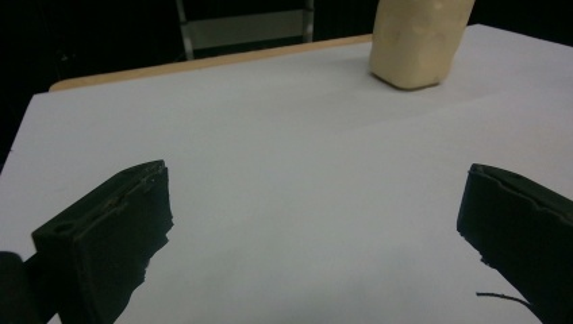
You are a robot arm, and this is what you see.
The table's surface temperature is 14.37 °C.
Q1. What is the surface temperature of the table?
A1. 14.37 °C

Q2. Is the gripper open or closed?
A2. Open

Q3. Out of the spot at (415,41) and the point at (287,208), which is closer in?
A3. The point at (287,208)

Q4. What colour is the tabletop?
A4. White or pale grey

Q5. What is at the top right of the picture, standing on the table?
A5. It looks like a beige container, with its top cut off by the edge of the photo.

